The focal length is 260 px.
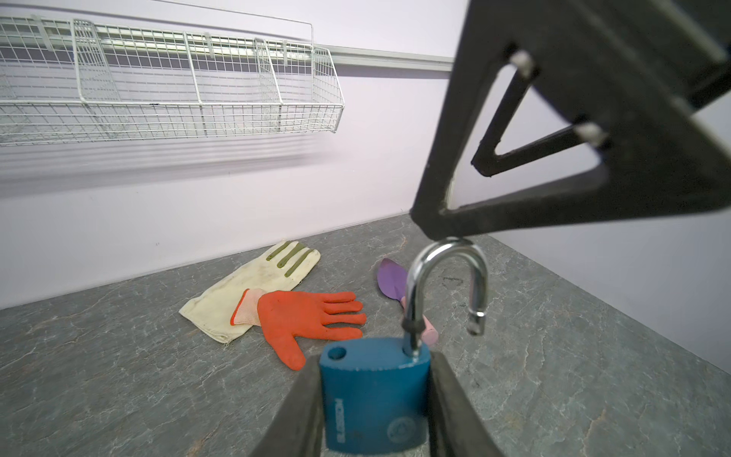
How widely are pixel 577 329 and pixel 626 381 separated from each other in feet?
0.286

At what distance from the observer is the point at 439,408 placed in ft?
0.241

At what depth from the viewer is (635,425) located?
0.316 meters

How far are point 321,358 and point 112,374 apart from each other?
1.451ft

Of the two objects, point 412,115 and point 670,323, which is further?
point 412,115

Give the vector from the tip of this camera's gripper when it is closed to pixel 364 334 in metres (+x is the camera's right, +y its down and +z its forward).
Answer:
(-0.008, 0.113, 0.319)

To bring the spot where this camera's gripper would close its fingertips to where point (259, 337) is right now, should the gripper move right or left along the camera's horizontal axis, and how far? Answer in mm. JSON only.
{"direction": "left", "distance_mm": 172}

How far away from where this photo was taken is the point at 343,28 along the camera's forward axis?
1.775ft

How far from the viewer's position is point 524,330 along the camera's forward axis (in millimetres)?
433

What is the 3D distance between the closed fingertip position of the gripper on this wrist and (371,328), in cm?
34.6

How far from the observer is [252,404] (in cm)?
31.9

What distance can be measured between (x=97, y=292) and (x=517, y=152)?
68.2 centimetres

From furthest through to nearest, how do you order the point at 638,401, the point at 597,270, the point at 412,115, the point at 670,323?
the point at 412,115 → the point at 597,270 → the point at 670,323 → the point at 638,401

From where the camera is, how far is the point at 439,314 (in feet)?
1.493

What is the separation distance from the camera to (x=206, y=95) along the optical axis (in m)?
0.469

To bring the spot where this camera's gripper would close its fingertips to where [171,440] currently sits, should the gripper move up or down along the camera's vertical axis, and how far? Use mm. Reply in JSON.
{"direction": "down", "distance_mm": 173}

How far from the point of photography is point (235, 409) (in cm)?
31.4

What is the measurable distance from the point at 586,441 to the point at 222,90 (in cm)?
73.1

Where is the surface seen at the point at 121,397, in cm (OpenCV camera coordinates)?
(-31.2, 20.1, 32.0)

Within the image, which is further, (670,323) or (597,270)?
(597,270)

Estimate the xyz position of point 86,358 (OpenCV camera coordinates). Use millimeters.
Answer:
(-401, 175, 361)

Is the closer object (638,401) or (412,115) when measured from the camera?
(638,401)

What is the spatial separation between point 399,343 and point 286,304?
1.242ft

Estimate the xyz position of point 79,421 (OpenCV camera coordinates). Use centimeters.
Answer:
(-33.9, 21.3, 29.8)

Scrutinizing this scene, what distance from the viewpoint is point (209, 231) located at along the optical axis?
57.4 centimetres

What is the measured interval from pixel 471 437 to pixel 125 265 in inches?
27.11

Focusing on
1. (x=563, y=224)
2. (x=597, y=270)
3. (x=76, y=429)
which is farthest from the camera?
(x=597, y=270)
